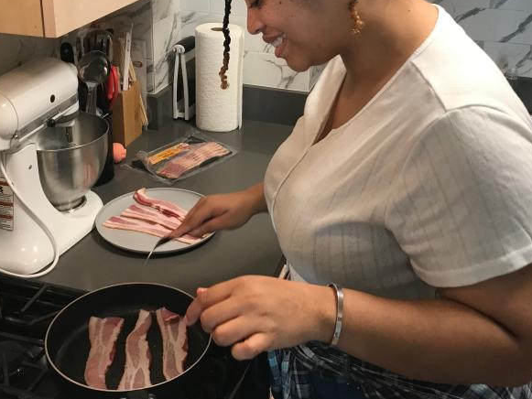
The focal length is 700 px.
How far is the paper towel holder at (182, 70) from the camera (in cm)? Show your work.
Endpoints: (183, 38), (183, 120)
Actual size ≈ 24.6 cm
Size in pixels = 120 - 38 = 82 px
Distance from the camera = focal length × actual size / size in pixels = 700 × 24.6 / 82 = 210.0 cm
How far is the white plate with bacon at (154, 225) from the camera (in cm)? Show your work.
Endpoints: (98, 235), (211, 235)
Actual size ≈ 24.8 cm
Size in pixels = 211 - 98 = 113 px
Distance from the camera = focal length × actual size / size in pixels = 700 × 24.8 / 113 = 153.6 cm
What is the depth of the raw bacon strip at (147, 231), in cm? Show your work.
Endpoints: (106, 220), (200, 239)
Actual size ≈ 20.8 cm
Size in pixels = √((200 - 106)² + (239 - 220)²) = 96 px
Distance from the camera = focal length × actual size / size in pixels = 700 × 20.8 / 96 = 151.7 cm
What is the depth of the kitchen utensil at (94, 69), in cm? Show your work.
Endpoints: (95, 50), (95, 84)
Actual size ≈ 8.2 cm
Size in pixels = 84 - 50 = 34 px
Distance from the camera = focal length × actual size / size in pixels = 700 × 8.2 / 34 = 168.8 cm
